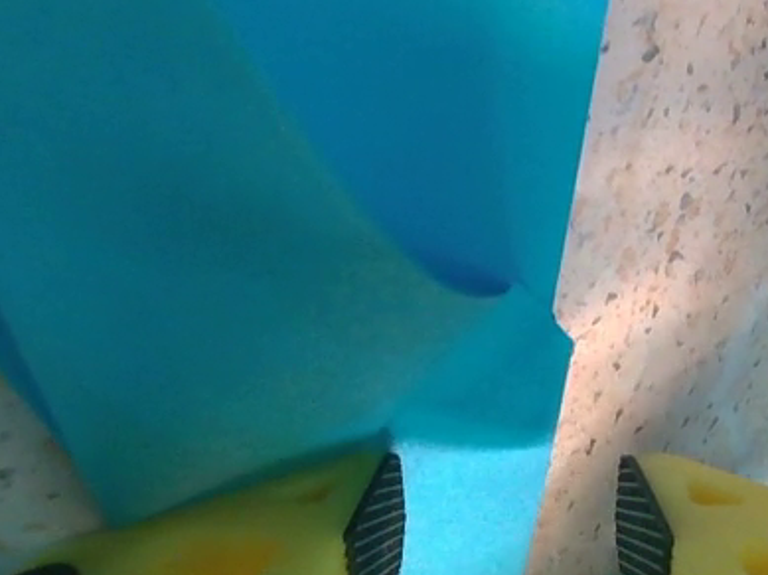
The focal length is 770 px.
The gripper's vertical error to the paper near column 299, row 87, expressed in its own frame, is 5.2 cm up.
The left-right offset of the paper near column 299, row 87 with respect to the end effector is 1.8 cm left.
